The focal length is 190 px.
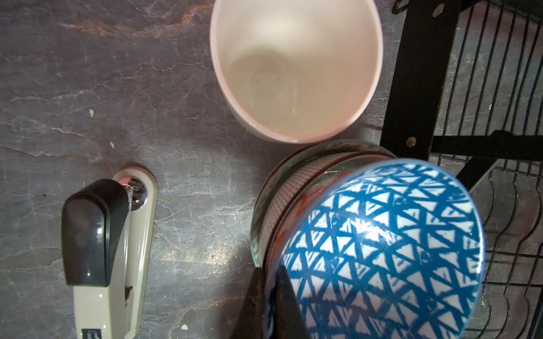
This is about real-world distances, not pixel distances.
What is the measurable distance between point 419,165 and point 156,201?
0.661 ft

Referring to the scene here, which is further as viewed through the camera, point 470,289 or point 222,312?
point 222,312

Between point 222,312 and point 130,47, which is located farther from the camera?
point 222,312

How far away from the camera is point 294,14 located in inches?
4.45

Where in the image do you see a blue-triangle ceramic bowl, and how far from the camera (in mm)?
[382,249], 140 mm

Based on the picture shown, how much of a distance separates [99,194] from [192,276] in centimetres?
11.6

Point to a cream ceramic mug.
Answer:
(293,67)

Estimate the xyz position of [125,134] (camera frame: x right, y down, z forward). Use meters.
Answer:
(-0.129, -0.028, 0.171)

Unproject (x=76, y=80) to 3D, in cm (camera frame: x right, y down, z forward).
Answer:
(-16.3, -7.0, 16.1)

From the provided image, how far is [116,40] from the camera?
0.162m

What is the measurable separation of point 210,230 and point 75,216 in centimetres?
10.0

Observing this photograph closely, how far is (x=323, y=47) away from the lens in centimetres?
12.2

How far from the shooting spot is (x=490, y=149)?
11.1 cm

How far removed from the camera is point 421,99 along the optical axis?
147 mm

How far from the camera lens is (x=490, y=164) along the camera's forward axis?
112mm

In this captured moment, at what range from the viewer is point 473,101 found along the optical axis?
0.221m

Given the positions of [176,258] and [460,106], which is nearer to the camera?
[176,258]

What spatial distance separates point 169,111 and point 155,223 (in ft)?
0.327

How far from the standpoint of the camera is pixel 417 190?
0.112 metres
